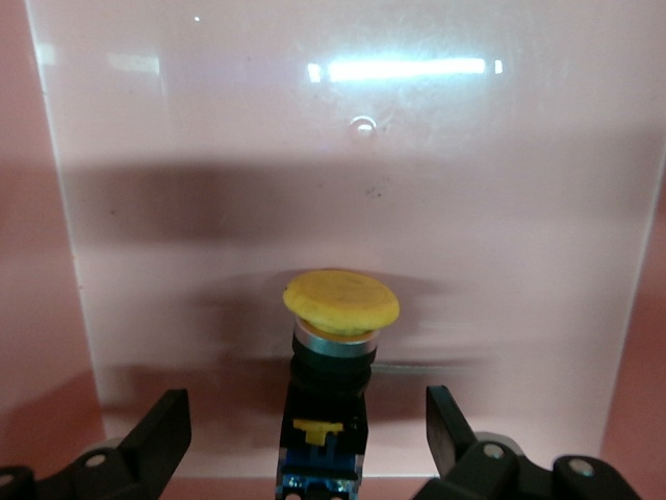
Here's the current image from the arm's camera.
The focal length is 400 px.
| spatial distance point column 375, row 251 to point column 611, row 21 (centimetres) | 11 |
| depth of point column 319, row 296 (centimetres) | 13 |
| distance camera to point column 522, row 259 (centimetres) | 15 |
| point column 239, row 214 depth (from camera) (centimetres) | 15 |
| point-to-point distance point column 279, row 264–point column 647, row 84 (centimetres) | 14 |
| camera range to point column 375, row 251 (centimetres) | 15 |
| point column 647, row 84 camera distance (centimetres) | 13 |
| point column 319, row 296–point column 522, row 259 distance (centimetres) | 8 |
